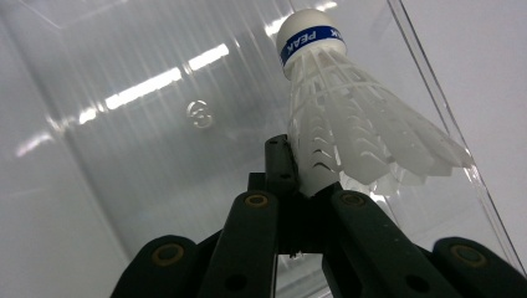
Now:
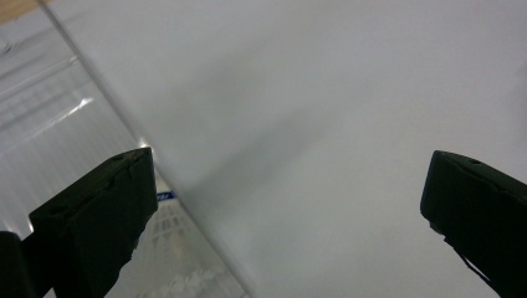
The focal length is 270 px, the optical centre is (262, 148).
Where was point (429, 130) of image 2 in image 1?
out of view
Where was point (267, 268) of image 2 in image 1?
[414, 225]
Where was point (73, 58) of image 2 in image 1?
out of view
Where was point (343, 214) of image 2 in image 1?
[524, 178]
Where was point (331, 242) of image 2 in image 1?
[499, 211]
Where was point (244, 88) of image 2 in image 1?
out of view
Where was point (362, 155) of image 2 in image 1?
out of view
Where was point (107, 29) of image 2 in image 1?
out of view
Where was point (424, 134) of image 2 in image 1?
out of view
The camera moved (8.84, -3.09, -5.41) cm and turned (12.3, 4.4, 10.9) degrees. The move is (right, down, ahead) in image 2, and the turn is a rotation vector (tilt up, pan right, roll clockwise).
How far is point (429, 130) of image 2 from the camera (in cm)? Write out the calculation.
Match in image 1: out of view, so can't triangulate
Estimated depth ≈ 26.3 cm
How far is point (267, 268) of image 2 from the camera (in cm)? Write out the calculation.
Match in image 1: (414, 225)
Lens distortion: small
Without the rotation = (414, 225) rotated by (-12.3, -4.4, -10.9) degrees = (416, 257)
Shift in x = 416 - 267 = 149 px
Pixels from centre = 416 - 262 = 154 px
Depth = (focal length * move right - pixels from centre * move ahead) / shift = (270 * 8.84 - 154 * (-5.41)) / 149 = (2386.8 - (-833.14)) / 149 = 3219.94 / 149 = 21.6 cm
